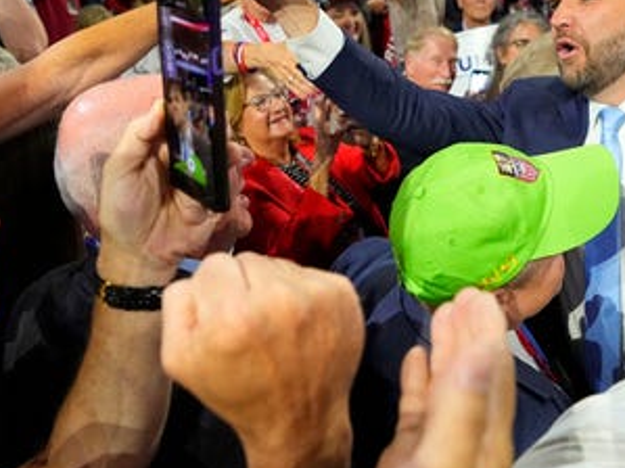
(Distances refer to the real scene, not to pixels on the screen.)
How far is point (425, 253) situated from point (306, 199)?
1117 mm

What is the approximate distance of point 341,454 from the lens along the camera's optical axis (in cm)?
77

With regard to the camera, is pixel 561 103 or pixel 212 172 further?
pixel 561 103

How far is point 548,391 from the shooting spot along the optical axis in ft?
4.94

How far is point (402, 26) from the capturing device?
6.33 m

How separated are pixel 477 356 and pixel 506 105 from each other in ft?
6.46

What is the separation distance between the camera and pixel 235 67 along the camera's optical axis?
2.72 m

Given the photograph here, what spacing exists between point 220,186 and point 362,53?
1336mm

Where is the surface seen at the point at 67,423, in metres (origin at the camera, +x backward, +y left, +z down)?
(-1.21, 0.33, 0.26)

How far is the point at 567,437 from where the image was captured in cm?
86

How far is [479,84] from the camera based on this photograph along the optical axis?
14.1ft

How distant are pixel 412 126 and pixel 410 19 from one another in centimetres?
423

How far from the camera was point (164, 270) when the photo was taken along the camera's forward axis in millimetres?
1264

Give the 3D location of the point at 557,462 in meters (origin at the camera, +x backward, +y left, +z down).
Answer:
(-0.83, -0.23, 0.21)

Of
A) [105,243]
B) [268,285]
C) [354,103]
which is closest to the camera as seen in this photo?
[268,285]

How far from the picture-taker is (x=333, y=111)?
2.89 metres

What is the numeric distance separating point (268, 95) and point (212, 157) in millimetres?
1723

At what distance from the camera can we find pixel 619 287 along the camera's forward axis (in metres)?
2.12

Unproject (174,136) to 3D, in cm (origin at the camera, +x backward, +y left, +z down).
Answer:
(-117, 18, -13)

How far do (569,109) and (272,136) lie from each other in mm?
903

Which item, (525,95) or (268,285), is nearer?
(268,285)

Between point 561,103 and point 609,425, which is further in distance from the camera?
point 561,103

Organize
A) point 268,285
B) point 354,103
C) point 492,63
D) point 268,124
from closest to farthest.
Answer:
point 268,285, point 354,103, point 268,124, point 492,63
